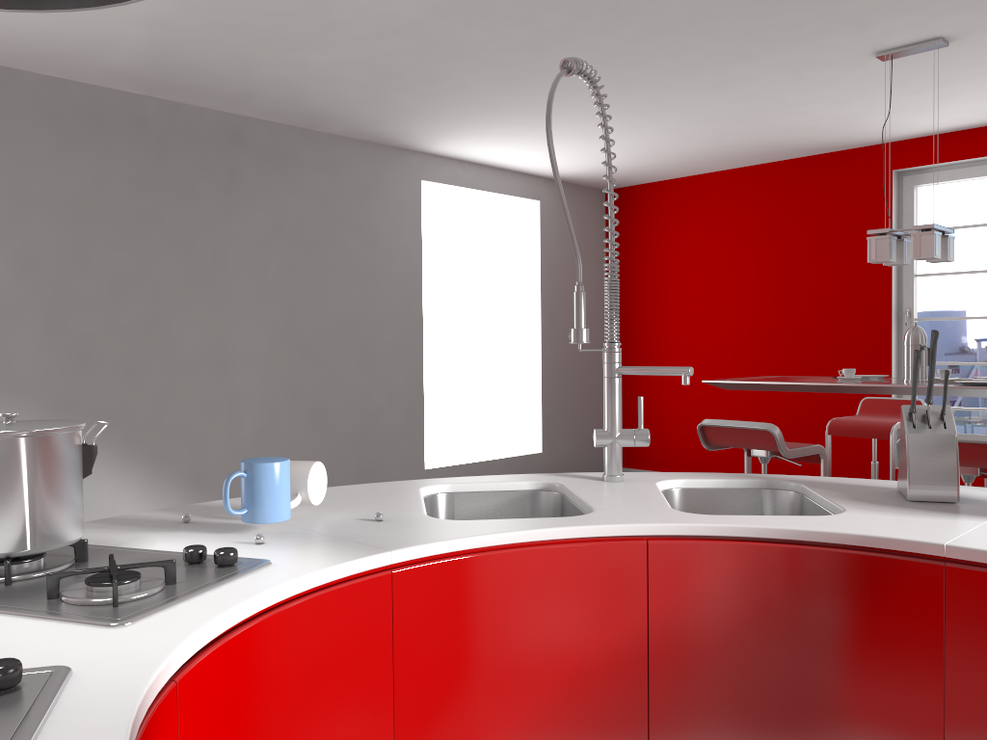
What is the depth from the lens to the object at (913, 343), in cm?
408.6
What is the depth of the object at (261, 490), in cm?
141.6
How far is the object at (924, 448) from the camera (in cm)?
168.7
